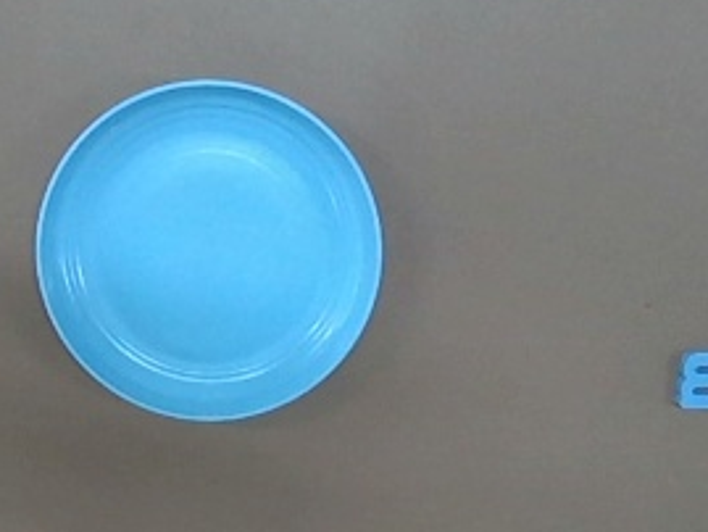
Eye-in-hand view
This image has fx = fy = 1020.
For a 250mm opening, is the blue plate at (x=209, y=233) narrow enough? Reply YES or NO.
YES
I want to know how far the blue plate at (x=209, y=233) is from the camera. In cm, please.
Roughly 60cm
